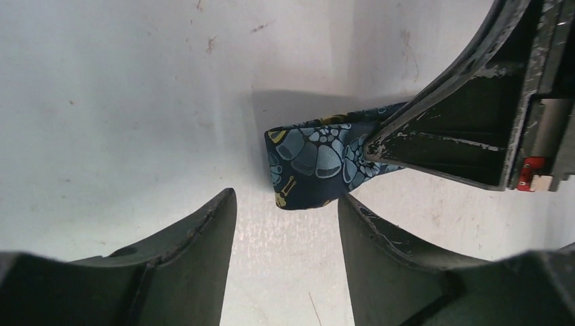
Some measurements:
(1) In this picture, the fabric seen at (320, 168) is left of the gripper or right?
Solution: Pretty sure it's right.
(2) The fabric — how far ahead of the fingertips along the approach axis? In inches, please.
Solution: 0.8 inches forward.
